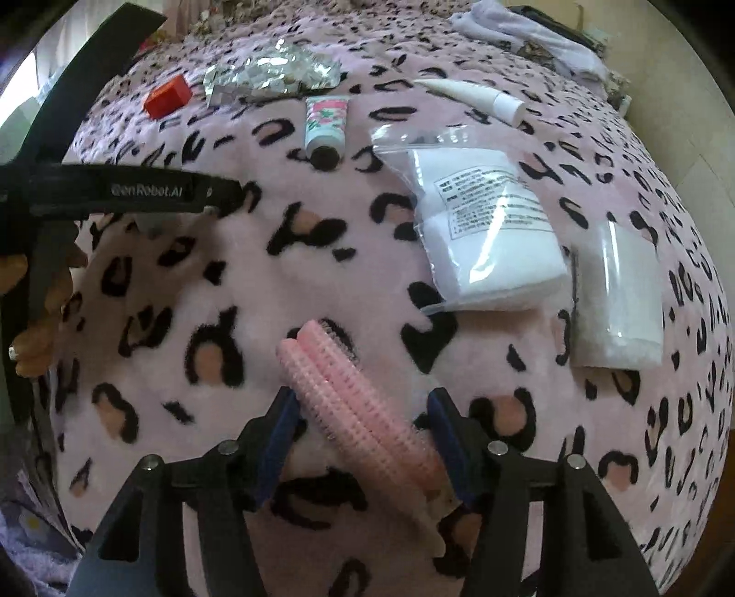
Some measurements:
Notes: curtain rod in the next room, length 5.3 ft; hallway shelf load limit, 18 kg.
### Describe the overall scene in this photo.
Several small items, including two tubes, clear plastic packets with white contents, a crumpled silvery item and a small red object, are spread over a pink surface with dark animal-print spots. A pink, bumpy, elongated object lies between the two dark jaws of a gripper in the foreground. A hand holds another black device at the left edge.

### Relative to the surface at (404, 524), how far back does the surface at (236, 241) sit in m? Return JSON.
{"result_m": 0.047}

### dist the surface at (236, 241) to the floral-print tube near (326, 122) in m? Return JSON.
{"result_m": 0.097}

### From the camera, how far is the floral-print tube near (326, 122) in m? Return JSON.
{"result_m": 0.150}

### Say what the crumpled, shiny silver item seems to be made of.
It seems to be made of metal foil.

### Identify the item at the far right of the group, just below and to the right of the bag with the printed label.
It is a clear plastic packet with something white inside.

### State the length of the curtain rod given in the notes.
5.3 ft

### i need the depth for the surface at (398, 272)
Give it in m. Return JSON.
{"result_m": 0.132}

